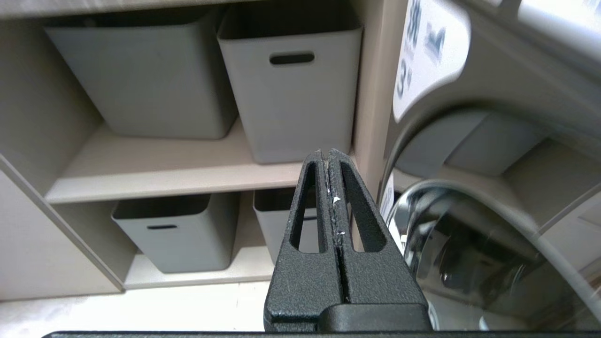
- In terms of depth, which comes first from the camera: pixel x=399, y=185 or pixel x=218, y=241? Format: JSON
- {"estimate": "pixel x=399, y=185"}
- Need depth of pixel x=235, y=263 from the camera. Report lengths in mm. Format: JSON
- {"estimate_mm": 969}
- Which is closer to the camera if you compare pixel x=242, y=161 and pixel x=265, y=272? Format: JSON
- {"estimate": "pixel x=242, y=161"}
- Say the depth of pixel x=24, y=184. Report lengths in mm. Format: JSON
- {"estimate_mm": 631}
- Distance of pixel x=242, y=161 relative to pixel x=24, y=184, in mm? Format: JSON
- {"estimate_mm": 455}
- How far does the camera sit from pixel x=119, y=181, in mm? Format: JSON
- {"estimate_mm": 701}
